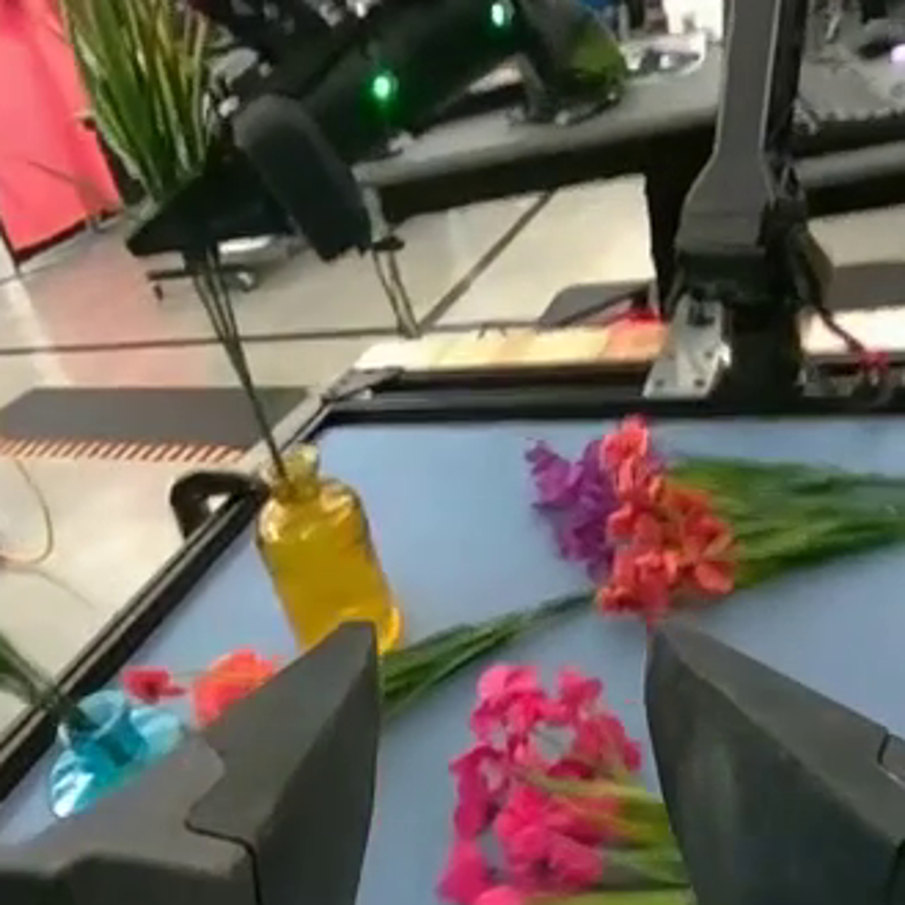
Looking at the gripper, you'd find the red-blossomed sprig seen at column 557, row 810 off to the right in this shot.
In this shot, the vertical image direction of the yellow vase with respect to the red-blossomed sprig is up.
The side of the image the yellow vase must move toward to reach the red-blossomed sprig is the right.
